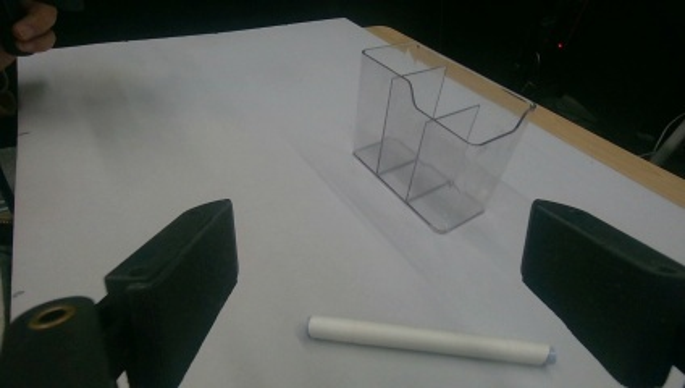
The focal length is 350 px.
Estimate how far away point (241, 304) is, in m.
0.221
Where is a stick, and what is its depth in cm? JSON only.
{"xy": [428, 340], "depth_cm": 20.3}
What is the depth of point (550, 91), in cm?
210.5
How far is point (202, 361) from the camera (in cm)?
19.2
